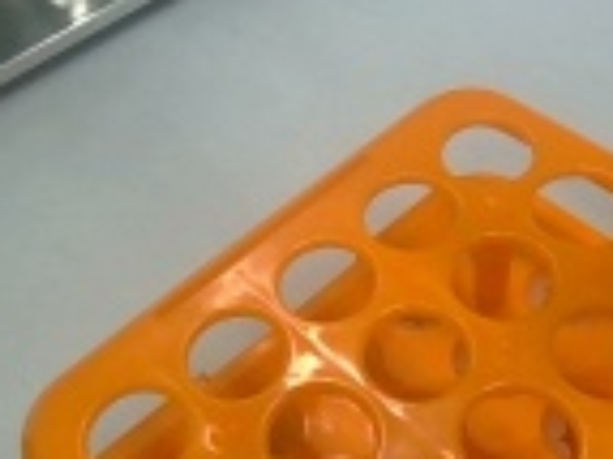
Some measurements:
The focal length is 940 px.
Prompt: Which sits further from the lens, point <580, 413> or point <100, 173>? Answer in JSON.
Response: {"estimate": "point <100, 173>"}

Prompt: How far apart, point to point, are point <190, 388> and point <160, 165>? Measure in m. Answer in JSON.
Response: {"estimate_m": 0.115}

Prompt: From point <100, 173>, how far is point <456, 32>? Measure in m. Answer in JSON.
Response: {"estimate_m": 0.118}

Prompt: Of point <456, 32> and point <439, 328>, which one is farther from the camera? Answer in JSON.
Response: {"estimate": "point <456, 32>"}

Prompt: What depth would a depth sensor at the camera report for point <160, 165>? Measure in m. Answer in JSON.
Response: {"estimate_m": 0.268}

Prompt: Could you work out the distance between point <507, 199> and point <439, 328>? Measure in m. Answer in JSON.
Response: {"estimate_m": 0.030}

Prompt: Distance of point <190, 388> from the lens? Measure in m. Answer in JSON.
Response: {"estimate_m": 0.165}

Prompt: Tell me the distance from the viewpoint to point <507, 199>. Measure in m. Answer in JSON.
Response: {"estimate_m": 0.184}

